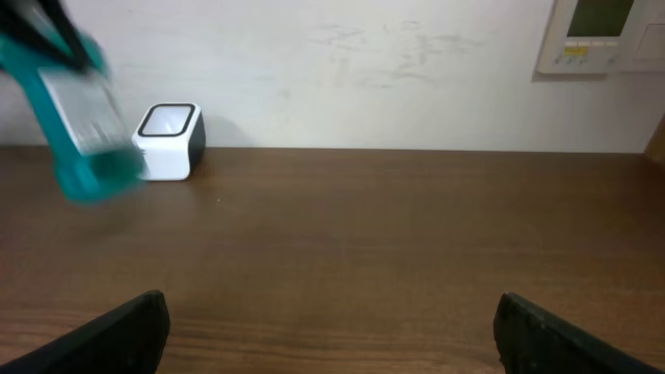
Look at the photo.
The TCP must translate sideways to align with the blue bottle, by 188 mm left.
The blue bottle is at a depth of 270 mm.
